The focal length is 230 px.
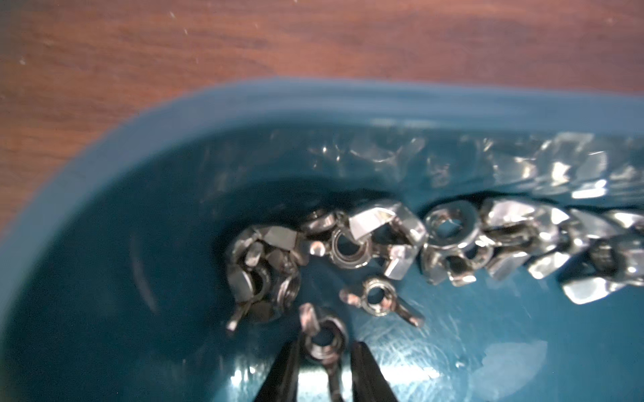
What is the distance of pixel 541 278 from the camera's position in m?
0.100

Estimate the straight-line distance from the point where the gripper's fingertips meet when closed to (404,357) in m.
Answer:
0.036

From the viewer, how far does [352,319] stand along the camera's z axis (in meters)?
0.095

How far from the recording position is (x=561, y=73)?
0.098m

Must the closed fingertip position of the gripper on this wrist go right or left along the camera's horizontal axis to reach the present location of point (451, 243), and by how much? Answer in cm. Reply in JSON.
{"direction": "right", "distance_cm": 4.8}

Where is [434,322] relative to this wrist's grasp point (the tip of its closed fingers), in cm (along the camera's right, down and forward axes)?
(4.9, -0.8, 0.3)

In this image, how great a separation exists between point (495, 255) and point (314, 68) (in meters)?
0.103

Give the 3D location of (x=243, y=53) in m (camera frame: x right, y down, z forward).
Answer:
(-0.031, -0.061, 0.089)

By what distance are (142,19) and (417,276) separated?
14.3 centimetres

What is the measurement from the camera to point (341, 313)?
0.094 metres

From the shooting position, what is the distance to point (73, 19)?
0.084 meters

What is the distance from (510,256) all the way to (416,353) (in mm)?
54

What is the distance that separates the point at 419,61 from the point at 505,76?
39mm

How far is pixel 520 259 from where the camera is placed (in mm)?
90

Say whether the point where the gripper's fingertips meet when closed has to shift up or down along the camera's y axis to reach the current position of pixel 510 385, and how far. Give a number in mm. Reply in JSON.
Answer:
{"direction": "down", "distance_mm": 22}

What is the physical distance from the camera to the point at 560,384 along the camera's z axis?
106 mm

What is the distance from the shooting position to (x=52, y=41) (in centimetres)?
8.4

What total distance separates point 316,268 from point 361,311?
26 millimetres

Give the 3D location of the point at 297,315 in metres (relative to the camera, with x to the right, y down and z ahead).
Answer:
(-0.010, 0.036, 0.091)

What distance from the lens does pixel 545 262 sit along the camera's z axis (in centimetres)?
9.5

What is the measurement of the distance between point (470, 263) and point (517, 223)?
2.1cm

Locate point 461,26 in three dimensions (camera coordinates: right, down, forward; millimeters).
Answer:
(57, -74, 93)

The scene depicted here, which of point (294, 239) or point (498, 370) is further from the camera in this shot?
point (498, 370)
